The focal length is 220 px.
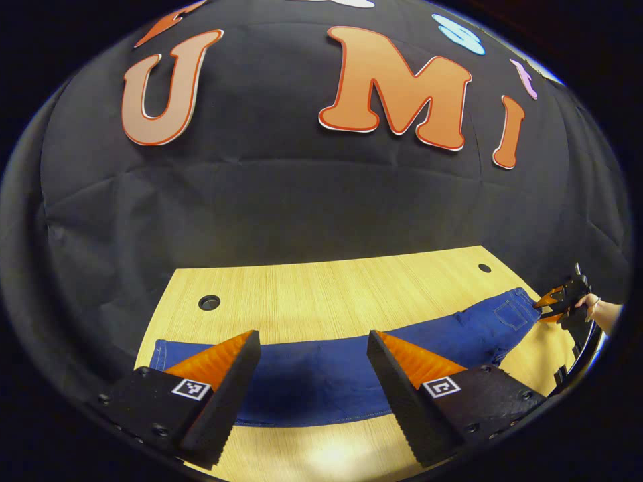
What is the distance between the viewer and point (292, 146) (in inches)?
15.40

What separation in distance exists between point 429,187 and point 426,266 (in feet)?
0.86

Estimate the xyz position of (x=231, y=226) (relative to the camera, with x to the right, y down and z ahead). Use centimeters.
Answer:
(-21.3, -4.0, 47.6)

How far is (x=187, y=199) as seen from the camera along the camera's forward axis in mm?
408

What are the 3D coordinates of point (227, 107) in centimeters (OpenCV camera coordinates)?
(-17.6, -29.4, 30.7)

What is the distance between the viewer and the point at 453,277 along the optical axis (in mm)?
541

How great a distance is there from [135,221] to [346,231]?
551mm

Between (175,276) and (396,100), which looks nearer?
(396,100)

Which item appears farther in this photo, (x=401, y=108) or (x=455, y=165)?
(x=455, y=165)

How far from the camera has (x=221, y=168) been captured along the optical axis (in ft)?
1.27

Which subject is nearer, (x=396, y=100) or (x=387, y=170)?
(x=396, y=100)

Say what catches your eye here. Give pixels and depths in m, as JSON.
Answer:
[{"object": "wooden table", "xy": [319, 294], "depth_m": 0.471}]

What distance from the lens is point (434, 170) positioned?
0.48 meters

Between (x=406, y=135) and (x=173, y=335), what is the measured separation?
0.70 m

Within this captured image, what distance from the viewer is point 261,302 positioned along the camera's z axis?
439 mm

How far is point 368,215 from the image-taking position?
52.9cm

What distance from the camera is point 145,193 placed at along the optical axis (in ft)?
1.18

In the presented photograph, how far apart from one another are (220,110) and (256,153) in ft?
0.43
